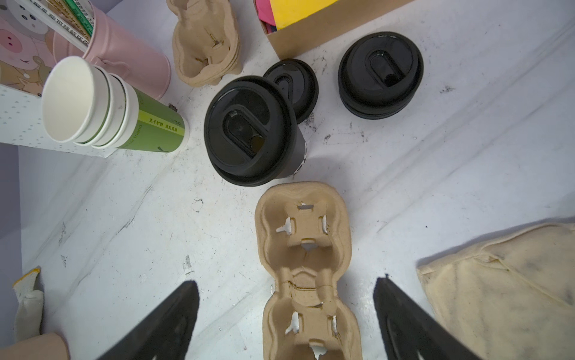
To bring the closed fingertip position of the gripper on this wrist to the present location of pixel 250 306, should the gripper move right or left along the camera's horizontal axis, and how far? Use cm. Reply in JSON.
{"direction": "left", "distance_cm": 4.5}

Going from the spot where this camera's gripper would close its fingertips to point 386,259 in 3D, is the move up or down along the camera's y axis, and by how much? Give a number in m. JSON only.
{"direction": "down", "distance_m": 0.041}

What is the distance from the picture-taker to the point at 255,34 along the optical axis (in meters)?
0.31

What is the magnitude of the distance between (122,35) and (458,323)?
1.734ft

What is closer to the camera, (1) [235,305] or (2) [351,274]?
(2) [351,274]

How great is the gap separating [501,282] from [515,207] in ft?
0.23

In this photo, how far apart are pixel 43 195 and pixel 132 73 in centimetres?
42.1

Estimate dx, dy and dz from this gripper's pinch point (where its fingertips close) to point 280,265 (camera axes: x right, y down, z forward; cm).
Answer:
(-0.3, 5.1, 14.7)

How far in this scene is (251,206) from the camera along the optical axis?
0.29 meters

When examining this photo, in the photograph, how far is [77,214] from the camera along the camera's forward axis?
42.9 centimetres

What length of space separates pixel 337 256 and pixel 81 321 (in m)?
0.53

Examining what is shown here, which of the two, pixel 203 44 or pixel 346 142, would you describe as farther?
pixel 203 44

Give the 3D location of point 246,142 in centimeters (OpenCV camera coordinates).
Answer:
(-3.0, -2.5, 16.6)

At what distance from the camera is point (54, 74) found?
224mm

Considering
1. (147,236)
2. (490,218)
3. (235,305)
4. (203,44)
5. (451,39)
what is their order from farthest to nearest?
(147,236), (203,44), (235,305), (451,39), (490,218)

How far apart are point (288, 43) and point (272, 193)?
7.09 inches

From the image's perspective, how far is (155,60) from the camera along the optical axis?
0.34 meters

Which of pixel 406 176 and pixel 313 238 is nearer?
pixel 406 176

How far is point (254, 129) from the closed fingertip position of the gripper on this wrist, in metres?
0.11

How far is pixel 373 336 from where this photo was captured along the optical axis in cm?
23.1

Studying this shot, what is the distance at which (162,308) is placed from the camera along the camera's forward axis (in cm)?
7.4

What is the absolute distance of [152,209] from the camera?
0.36m

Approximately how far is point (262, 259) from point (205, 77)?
0.23 m

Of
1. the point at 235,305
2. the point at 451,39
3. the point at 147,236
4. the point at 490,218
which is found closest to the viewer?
the point at 490,218

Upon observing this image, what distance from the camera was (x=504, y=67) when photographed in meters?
0.21

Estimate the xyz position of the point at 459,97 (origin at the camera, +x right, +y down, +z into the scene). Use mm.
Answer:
(191, -78, 220)

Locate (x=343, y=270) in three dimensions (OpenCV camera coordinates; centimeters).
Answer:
(6.1, 9.2, 20.7)
